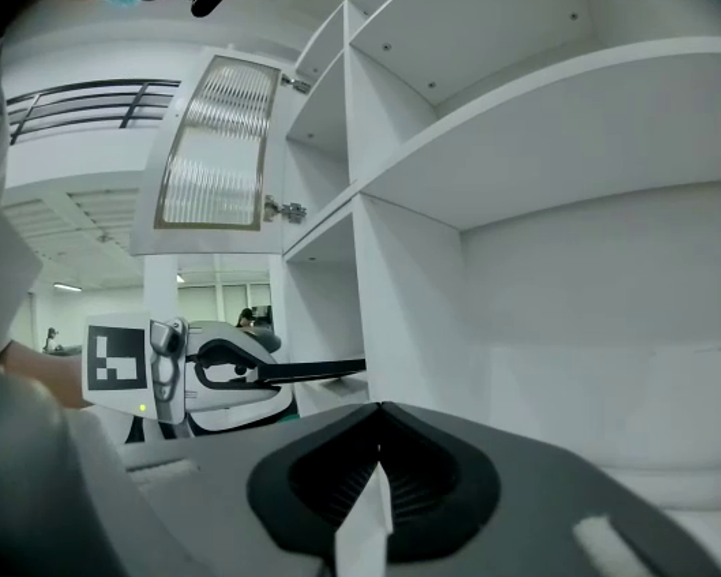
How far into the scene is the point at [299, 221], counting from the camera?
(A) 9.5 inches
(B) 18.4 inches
B
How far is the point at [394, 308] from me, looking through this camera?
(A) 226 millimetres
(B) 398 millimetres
A
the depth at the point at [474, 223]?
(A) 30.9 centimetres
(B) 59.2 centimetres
A
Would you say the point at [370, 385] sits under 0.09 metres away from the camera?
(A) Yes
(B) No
B
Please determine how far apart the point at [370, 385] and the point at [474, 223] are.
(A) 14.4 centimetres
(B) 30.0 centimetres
B
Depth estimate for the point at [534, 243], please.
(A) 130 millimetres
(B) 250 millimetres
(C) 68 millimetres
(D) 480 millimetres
B
